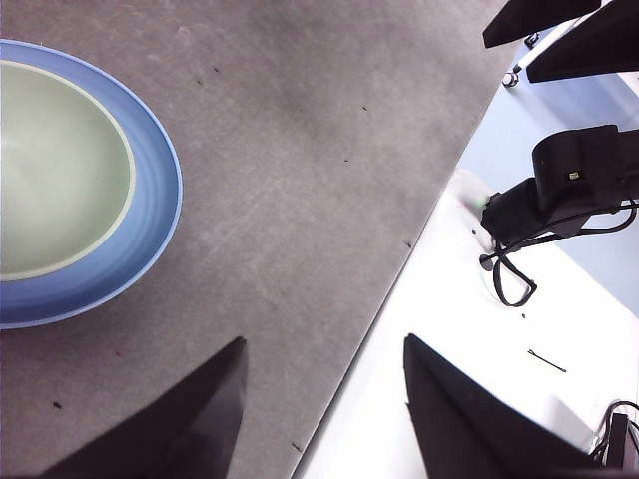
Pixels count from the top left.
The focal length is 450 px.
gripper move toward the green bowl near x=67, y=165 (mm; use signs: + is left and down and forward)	(184, -8, 214)
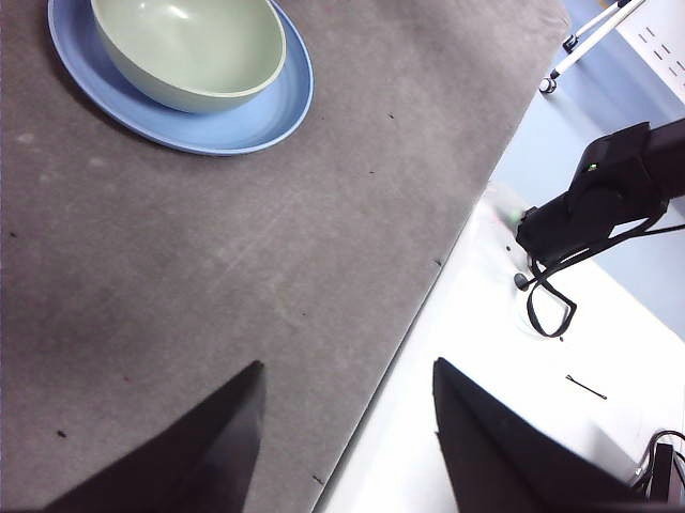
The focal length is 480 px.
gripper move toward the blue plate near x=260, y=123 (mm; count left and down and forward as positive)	(77, -33, 318)
